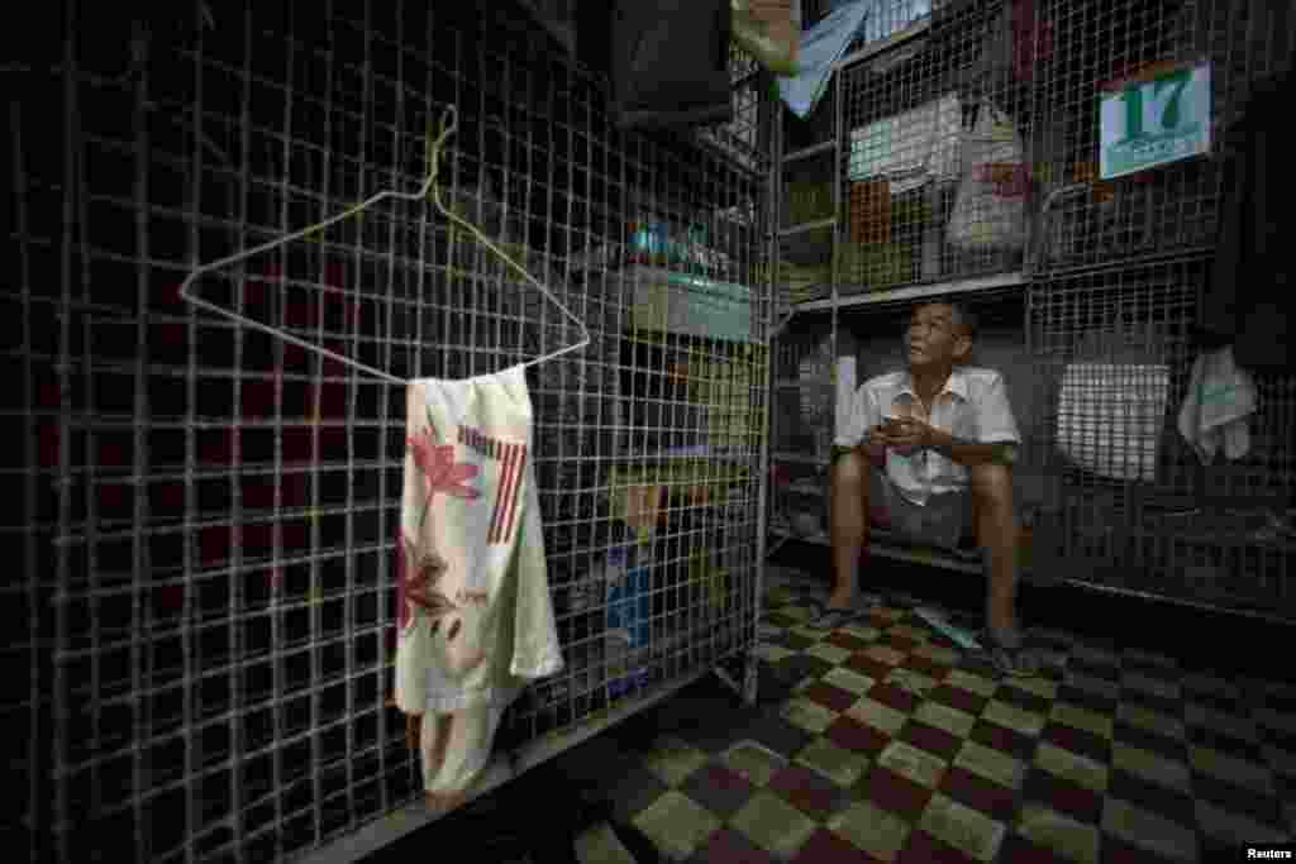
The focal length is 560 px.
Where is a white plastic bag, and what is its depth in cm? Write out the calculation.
Location: (990, 185)
Edges: (985, 249), (994, 106)
Size in the image = sqrt((994 - 985)^2 + (249 - 106)^2) = 143 px
True size: about 34.7 cm
Distance from the camera = focal length * true size / size in the image = 560 * 34.7 / 143 = 135.9 cm
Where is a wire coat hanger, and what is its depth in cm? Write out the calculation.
Location: (356, 210)
Edges: (180, 283), (538, 280)
Size in the image = sqrt((538 - 180)^2 + (283 - 280)^2) = 358 px
True size: about 38.9 cm
Distance from the camera = focal length * true size / size in the image = 560 * 38.9 / 358 = 60.8 cm
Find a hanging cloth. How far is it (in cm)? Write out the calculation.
Location: (470, 569)
Edges: (462, 791), (477, 378)
Size in the image = sqrt((477 - 462)^2 + (791 - 378)^2) = 413 px
True size: about 44.1 cm
Distance from the camera = focal length * true size / size in the image = 560 * 44.1 / 413 = 59.8 cm
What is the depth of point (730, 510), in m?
0.97
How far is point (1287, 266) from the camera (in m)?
0.98
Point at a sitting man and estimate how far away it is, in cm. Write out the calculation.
Location: (932, 468)
Edges: (924, 305), (1003, 669)
Size in the image = sqrt((1003 - 924)^2 + (669 - 305)^2) = 372 px
True size: about 90.1 cm
Distance from the camera = focal length * true size / size in the image = 560 * 90.1 / 372 = 135.6 cm
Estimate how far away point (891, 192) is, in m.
1.56
